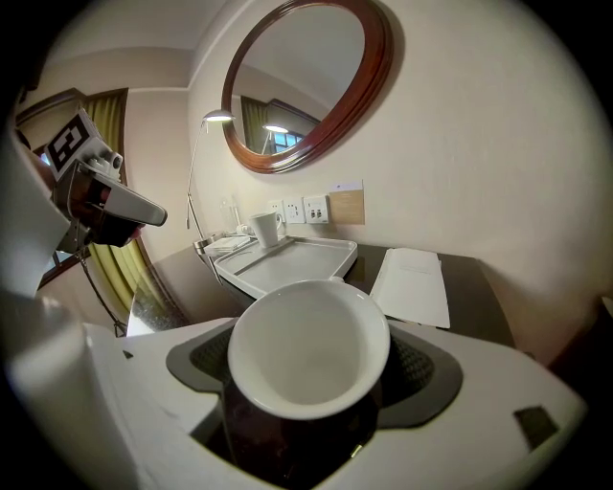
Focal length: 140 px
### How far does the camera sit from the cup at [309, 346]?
95 millimeters.

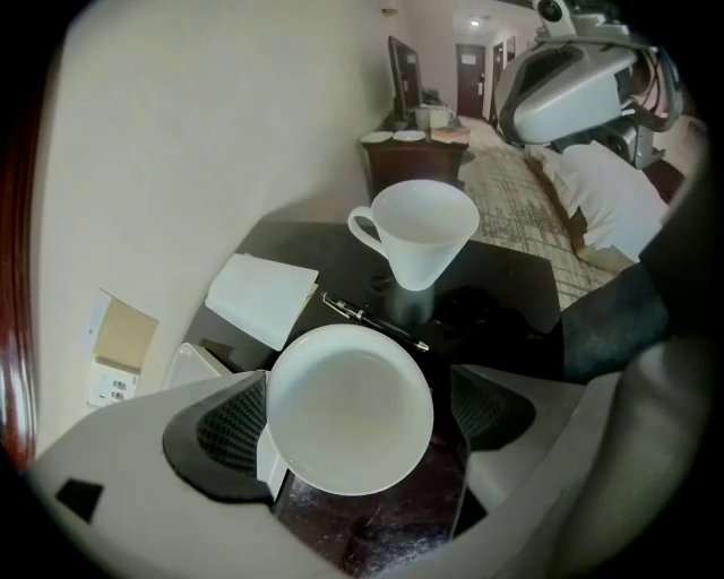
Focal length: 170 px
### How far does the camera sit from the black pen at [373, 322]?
197 millimeters.

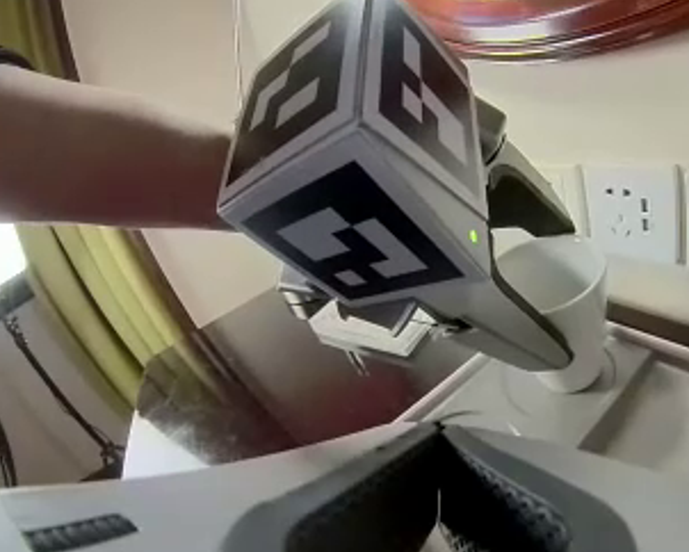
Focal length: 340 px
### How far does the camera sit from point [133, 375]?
1292 millimeters.

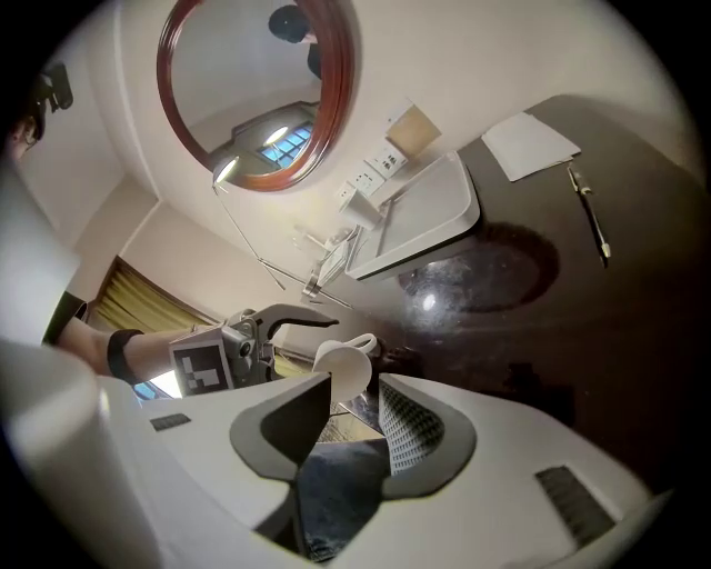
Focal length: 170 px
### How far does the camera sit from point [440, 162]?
293 millimeters.

